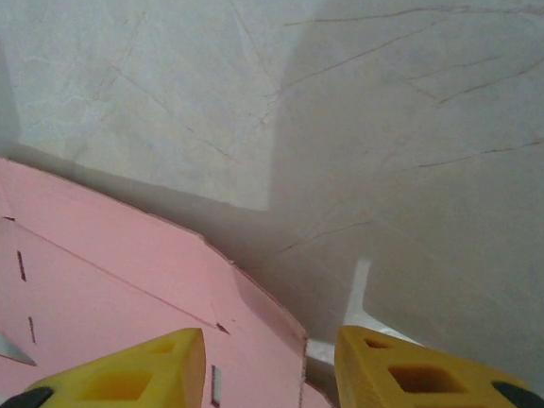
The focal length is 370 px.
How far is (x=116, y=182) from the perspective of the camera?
0.482 feet

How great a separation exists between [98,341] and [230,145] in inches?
5.20

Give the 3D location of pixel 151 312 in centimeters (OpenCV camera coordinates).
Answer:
(-5.0, 4.5, 15.1)

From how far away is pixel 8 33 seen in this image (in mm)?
164

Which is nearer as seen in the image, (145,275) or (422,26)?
(422,26)

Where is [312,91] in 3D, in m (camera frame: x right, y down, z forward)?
(0.010, -0.029, 0.095)

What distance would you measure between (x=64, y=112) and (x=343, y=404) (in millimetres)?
152

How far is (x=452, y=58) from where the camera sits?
7.8 cm

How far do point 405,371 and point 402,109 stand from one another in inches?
2.19

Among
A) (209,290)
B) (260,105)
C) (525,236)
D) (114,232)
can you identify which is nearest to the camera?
(525,236)

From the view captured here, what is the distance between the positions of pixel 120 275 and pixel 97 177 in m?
0.043

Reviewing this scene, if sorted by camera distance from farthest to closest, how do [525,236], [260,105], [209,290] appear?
[209,290] > [260,105] > [525,236]

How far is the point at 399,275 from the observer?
94mm

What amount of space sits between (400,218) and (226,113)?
0.191 feet

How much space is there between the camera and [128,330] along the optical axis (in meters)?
0.163

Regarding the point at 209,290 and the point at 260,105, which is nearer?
the point at 260,105

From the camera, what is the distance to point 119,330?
16.8 cm

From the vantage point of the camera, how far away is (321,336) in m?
0.112

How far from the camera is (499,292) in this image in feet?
0.273

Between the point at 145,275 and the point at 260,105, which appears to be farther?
the point at 145,275

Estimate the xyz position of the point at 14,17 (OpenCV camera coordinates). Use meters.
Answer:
(-0.112, -0.081, 0.158)

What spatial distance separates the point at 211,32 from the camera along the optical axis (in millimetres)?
107

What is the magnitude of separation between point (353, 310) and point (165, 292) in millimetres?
74
